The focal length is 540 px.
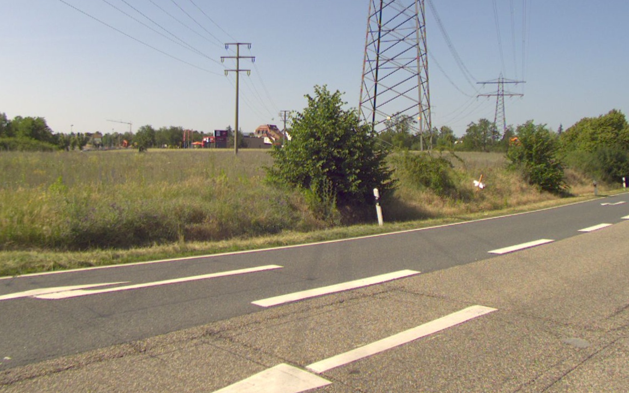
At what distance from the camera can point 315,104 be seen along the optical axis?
18971 millimetres

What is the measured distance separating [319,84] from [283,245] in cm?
908

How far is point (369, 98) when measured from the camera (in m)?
51.7

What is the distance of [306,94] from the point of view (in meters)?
18.5

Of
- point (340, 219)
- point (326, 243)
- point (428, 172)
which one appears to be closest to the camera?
point (326, 243)

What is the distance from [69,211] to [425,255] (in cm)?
688

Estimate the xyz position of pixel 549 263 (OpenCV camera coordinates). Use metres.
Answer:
(3.76, 1.03, 9.43)

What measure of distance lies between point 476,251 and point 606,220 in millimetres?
9695

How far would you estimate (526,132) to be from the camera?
38.3m

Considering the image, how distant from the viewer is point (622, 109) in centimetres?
6763

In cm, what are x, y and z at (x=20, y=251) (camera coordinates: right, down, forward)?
(-502, 92, 882)

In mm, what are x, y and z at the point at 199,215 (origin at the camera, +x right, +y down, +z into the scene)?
(-2822, 446, 13044)

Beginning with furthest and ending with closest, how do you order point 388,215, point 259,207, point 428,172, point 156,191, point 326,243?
1. point 428,172
2. point 388,215
3. point 259,207
4. point 156,191
5. point 326,243

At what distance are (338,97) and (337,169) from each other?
2.75m

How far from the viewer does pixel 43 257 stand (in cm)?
840

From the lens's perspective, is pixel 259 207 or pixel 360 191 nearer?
pixel 259 207

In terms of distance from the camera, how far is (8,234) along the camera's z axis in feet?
30.9

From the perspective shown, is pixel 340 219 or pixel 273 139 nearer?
pixel 340 219

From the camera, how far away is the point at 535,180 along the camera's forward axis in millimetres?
37191

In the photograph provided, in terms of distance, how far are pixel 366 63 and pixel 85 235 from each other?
1757 inches

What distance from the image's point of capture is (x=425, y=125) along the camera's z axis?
51155 millimetres

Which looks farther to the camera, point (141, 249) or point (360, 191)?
point (360, 191)

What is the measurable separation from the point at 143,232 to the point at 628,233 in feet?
38.7
